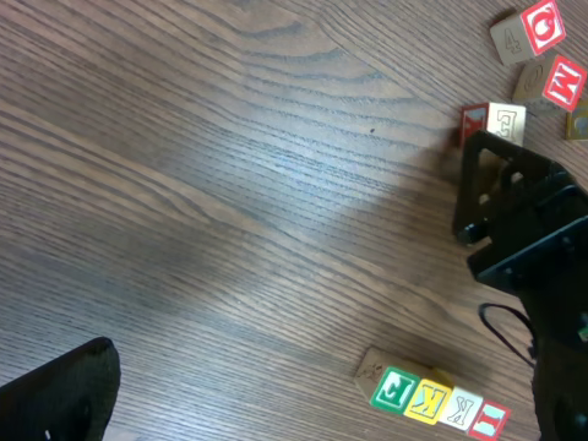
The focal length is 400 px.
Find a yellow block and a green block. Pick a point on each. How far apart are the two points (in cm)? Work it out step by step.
Yellow block: at (430, 399), depth ≈ 28.1 cm
Green block: at (397, 386), depth ≈ 27.1 cm
Difference across the image ≈ 2.9 cm
Depth difference = 28.1 − 27.1 = 1.0 cm
Distance = √(difference across the image² + depth difference²) = √(2.9² + 1.0²) = 3.1 cm
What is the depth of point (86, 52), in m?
0.217
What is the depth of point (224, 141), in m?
0.245
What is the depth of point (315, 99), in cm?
25.8
